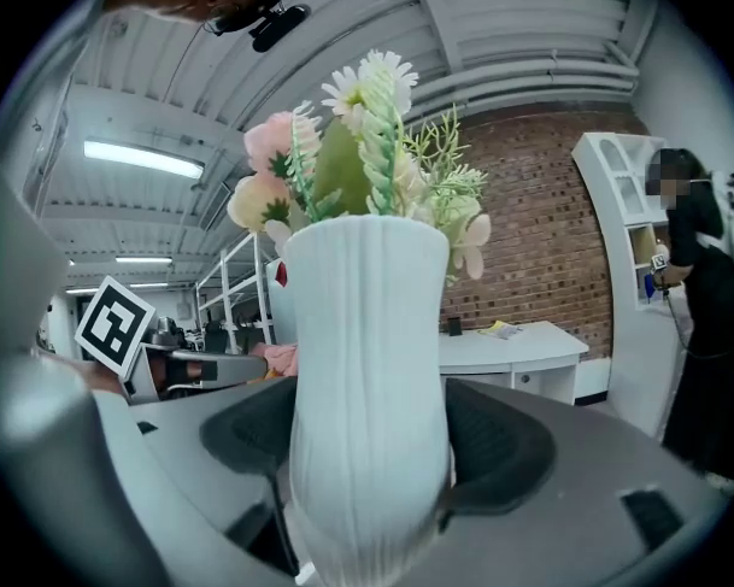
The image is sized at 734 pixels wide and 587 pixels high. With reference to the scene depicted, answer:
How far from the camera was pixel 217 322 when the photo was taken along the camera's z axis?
1991mm

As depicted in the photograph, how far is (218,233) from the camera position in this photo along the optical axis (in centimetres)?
270.5

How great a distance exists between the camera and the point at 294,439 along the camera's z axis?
6.4 cm

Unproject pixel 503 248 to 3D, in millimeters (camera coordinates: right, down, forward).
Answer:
(965, -319, 1093)

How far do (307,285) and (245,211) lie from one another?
7.4 centimetres

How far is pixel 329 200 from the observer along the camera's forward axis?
0.230 ft

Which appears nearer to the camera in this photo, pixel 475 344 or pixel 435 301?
pixel 435 301

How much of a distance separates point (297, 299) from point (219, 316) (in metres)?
5.025

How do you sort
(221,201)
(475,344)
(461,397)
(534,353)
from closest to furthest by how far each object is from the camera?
(461,397)
(534,353)
(475,344)
(221,201)

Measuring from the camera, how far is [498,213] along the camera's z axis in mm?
1087

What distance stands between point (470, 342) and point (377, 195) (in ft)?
3.698

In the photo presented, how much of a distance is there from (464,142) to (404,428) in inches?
73.57

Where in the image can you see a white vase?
[367, 350]

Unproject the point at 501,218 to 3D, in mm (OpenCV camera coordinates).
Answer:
(969, -542, 1077)

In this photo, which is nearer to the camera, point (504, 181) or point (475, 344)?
point (475, 344)

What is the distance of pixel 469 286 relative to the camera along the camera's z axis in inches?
48.72

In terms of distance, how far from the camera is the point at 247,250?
1.905 m

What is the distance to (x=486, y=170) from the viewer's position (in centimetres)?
109.0
